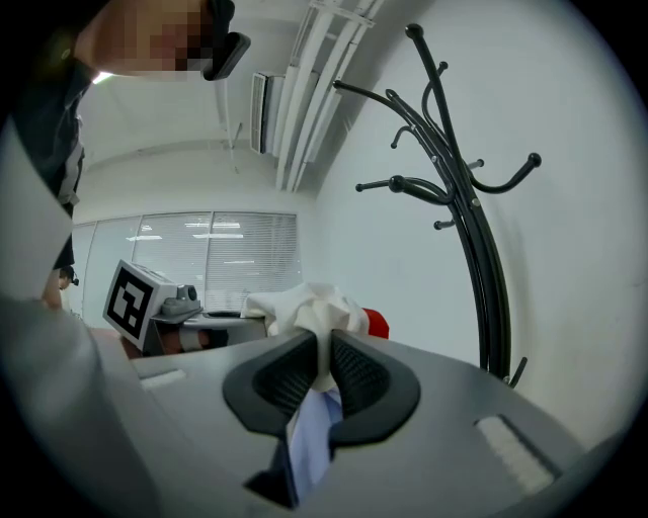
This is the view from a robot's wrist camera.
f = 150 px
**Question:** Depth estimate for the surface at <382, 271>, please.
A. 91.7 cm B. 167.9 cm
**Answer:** A

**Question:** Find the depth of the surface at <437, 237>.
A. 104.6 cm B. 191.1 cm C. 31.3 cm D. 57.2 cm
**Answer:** D

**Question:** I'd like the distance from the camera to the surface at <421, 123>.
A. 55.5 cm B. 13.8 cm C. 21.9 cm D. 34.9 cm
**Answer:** C

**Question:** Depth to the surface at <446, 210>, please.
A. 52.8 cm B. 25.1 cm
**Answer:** A

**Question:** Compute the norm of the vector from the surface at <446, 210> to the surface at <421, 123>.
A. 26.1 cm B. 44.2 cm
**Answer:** B

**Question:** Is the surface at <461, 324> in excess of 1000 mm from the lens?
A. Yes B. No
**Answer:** B

